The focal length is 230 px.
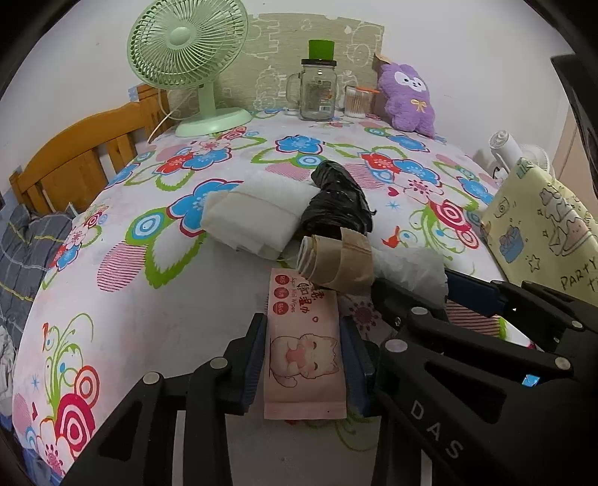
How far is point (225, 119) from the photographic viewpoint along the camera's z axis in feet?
1.229

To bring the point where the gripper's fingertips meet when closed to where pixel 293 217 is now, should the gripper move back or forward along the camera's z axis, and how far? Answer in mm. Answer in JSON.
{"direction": "forward", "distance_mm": 29}

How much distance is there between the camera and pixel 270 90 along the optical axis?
0.460 meters

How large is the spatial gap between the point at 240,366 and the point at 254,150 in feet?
0.984

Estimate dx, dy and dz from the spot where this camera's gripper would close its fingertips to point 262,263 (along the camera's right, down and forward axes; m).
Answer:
(-0.027, -0.034, 0.030)

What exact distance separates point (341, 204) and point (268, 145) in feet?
0.715

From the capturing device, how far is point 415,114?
1.286 ft

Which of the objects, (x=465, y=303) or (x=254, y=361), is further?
(x=465, y=303)

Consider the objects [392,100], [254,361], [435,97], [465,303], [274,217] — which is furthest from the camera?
[435,97]

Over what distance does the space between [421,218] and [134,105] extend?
0.680m

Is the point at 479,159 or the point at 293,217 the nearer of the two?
the point at 293,217

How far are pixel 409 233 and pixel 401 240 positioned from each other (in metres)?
0.015

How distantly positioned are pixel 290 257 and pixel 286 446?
121 mm

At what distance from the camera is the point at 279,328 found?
11.6 centimetres

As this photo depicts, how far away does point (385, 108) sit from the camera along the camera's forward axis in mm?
426

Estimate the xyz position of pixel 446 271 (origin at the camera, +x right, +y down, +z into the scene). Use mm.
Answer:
(92, 6, 125)

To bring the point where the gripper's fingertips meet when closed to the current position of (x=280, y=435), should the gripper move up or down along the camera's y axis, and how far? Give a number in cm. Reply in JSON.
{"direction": "down", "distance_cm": 5.0}

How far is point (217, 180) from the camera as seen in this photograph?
0.239m

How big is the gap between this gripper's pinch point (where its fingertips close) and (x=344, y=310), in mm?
28

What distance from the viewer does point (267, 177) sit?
191mm

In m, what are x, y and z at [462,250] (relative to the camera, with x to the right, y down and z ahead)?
(0.150, -0.010, 0.176)

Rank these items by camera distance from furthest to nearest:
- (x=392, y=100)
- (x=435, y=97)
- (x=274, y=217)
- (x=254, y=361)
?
(x=435, y=97), (x=392, y=100), (x=274, y=217), (x=254, y=361)

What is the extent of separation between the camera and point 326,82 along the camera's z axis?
35.2 centimetres

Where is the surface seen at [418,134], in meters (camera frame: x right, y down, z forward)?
(0.275, -0.299, 0.431)

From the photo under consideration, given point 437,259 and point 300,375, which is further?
point 437,259

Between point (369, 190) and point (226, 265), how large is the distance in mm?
163

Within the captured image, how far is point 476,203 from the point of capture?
23.6 cm
